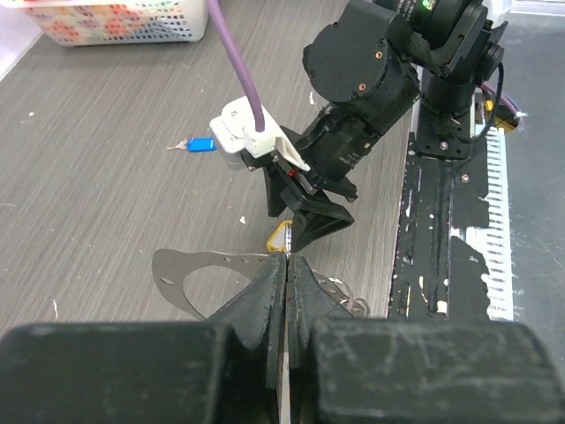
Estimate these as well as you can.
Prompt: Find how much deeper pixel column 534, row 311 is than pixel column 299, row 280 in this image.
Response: 28.4 centimeters

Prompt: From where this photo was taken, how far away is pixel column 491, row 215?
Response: 45.8 centimeters

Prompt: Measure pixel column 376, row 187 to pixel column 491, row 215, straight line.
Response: 14.2 centimeters

